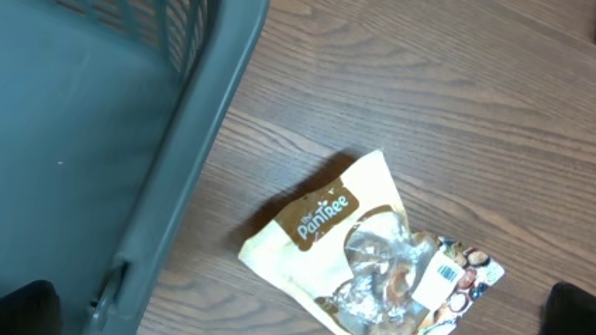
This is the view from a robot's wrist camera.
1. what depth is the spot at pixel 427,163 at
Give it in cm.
46.3
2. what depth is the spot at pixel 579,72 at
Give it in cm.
49.5
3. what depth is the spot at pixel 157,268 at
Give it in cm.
15.2
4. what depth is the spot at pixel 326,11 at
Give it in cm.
44.8
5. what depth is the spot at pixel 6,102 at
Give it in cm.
38.7
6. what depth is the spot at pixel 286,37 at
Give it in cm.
44.1
